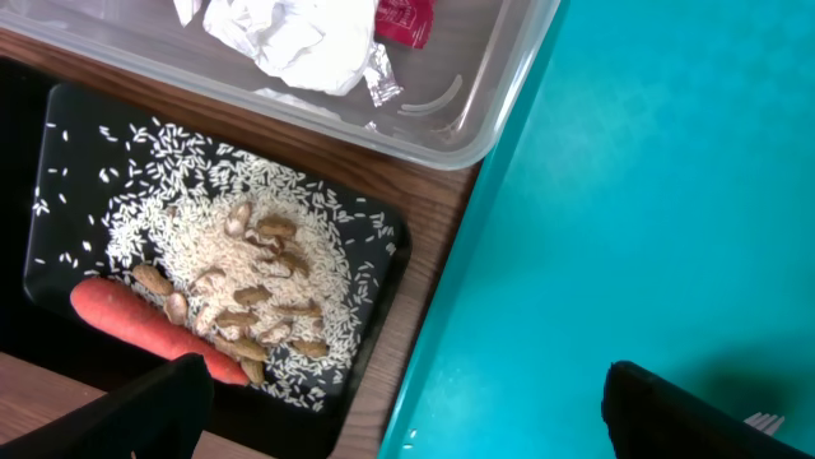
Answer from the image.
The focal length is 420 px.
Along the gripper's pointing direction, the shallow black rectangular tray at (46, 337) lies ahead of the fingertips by 0.16 metres.
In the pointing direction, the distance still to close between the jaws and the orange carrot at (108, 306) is 0.16 metres.
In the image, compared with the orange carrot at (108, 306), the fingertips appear lower.
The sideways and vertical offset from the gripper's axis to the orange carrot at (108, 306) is 0.20 metres left and 0.10 metres down.
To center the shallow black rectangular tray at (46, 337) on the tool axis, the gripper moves 0.26 metres left and 0.13 metres down.
